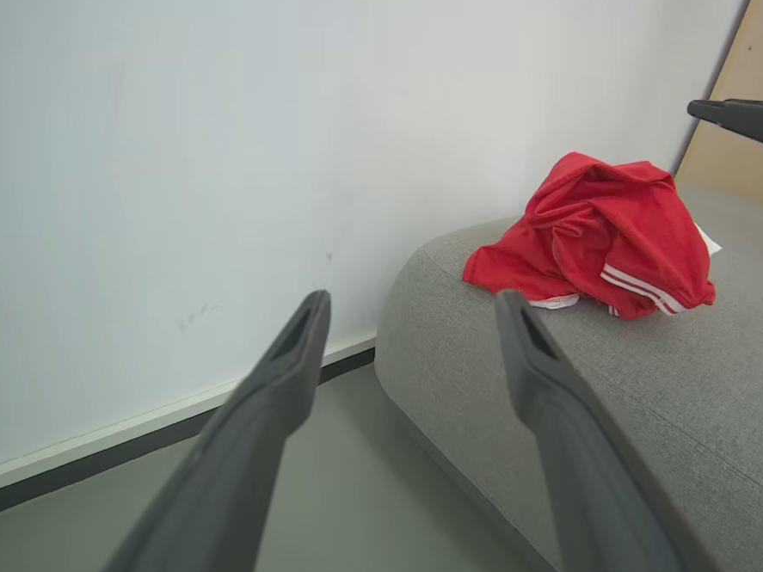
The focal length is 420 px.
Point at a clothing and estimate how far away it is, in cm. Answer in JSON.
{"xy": [605, 242], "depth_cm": 41.3}
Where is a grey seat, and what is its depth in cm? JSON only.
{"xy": [742, 384], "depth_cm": 37.7}
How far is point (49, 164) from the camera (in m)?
0.37
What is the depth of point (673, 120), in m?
1.21
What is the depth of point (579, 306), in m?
0.45
